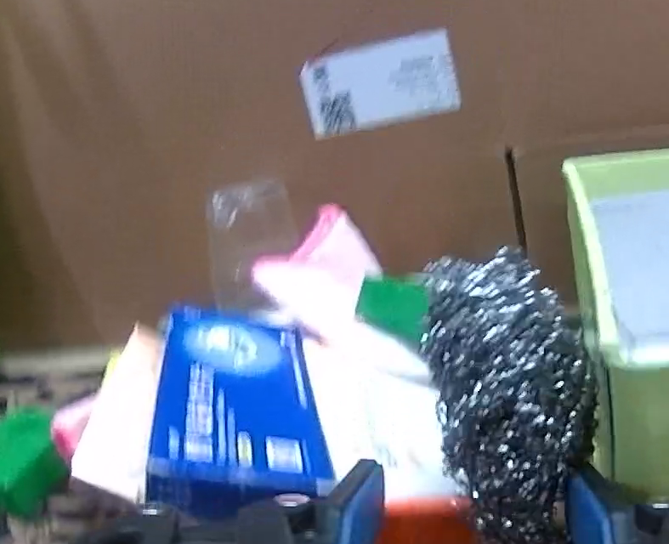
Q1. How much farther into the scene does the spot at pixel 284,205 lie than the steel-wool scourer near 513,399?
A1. 8.5 in

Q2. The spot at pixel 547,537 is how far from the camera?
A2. 4.6 in

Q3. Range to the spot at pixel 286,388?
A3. 8.6 in

